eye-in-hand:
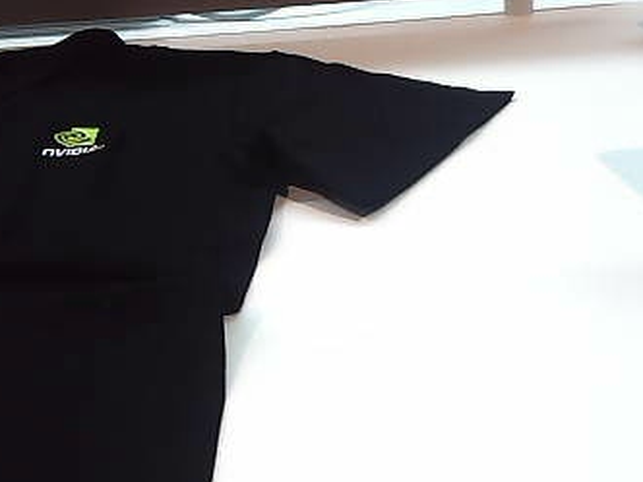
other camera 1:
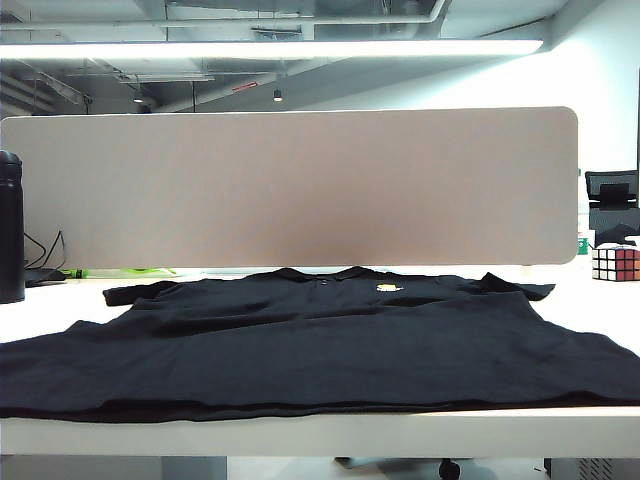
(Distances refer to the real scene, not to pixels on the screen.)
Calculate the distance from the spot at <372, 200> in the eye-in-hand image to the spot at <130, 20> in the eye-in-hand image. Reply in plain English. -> The straight-line distance between the spot at <372, 200> in the eye-in-hand image and the spot at <130, 20> in the eye-in-hand image is 37.6 centimetres.
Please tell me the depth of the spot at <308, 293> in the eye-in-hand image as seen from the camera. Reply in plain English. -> From where the picture was taken, the spot at <308, 293> in the eye-in-hand image is about 39.6 centimetres away.
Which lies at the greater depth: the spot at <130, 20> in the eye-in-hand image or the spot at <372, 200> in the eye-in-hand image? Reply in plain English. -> Of the two, the spot at <130, 20> in the eye-in-hand image and the spot at <372, 200> in the eye-in-hand image, the farther is the spot at <130, 20> in the eye-in-hand image.
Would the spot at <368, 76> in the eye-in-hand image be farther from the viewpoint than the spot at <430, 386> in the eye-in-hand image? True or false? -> true
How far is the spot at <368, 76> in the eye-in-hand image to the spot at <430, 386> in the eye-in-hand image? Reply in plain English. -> The segment joining the spot at <368, 76> in the eye-in-hand image and the spot at <430, 386> in the eye-in-hand image has a length of 32.4 centimetres.
